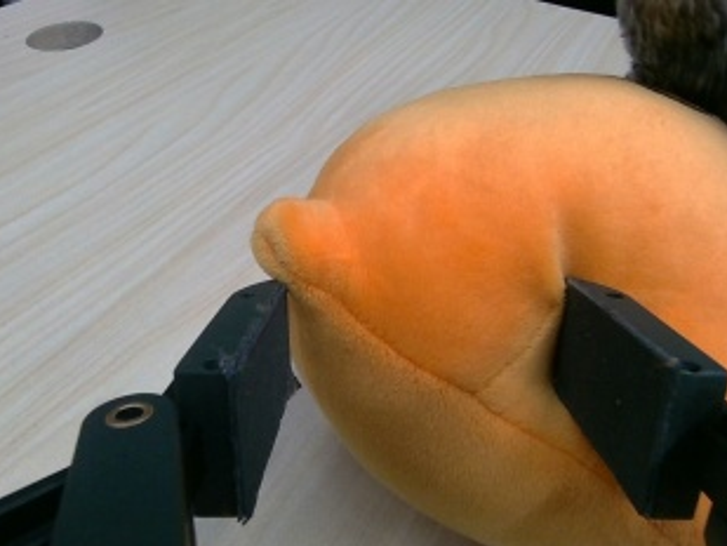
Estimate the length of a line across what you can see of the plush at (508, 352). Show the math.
Real span ≈ 9.7 cm
Edges: (407, 500), (679, 104)
Span in the image = sqrt((679 - 407)^2 + (500 - 104)^2) = 480 px
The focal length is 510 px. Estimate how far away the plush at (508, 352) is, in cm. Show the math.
Depth = focal length * real span / span in the image = 510 * 9.7 / 480 = 10.3 cm
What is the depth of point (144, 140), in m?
0.271
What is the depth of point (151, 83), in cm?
31.2
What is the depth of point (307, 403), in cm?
16.9
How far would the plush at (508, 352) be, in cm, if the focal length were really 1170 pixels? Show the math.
Depth = focal length * real span / span in the image = 1170 * 9.7 / 480 = 23.6 cm
